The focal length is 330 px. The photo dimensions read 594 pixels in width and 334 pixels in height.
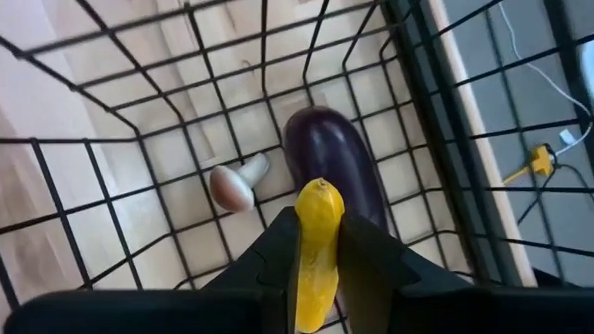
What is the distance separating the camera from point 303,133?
163mm

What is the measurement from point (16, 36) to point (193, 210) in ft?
0.43

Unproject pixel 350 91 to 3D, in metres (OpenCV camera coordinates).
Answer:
(0.033, -0.046, 0.201)

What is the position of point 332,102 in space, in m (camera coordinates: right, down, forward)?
(0.021, -0.039, 0.200)

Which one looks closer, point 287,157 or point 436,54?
point 287,157

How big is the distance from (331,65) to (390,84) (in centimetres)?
3.9

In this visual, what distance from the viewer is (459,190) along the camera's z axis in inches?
7.80

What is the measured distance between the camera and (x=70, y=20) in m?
0.18

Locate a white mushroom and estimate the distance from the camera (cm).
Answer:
[234, 187], 16.7 cm

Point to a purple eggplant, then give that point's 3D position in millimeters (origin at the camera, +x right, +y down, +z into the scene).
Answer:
(330,156), at (16, -5, 162)

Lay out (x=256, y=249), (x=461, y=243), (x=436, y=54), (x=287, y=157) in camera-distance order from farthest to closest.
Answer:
1. (x=461, y=243)
2. (x=436, y=54)
3. (x=287, y=157)
4. (x=256, y=249)

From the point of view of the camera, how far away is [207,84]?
0.617ft

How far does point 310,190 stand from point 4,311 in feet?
0.63

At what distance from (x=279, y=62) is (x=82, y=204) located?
13.8 centimetres

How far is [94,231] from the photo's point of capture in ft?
0.59

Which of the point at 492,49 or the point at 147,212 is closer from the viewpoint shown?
the point at 147,212

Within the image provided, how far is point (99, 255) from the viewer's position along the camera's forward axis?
7.08 inches

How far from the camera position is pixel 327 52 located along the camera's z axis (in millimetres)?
199

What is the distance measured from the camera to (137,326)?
0.04 meters
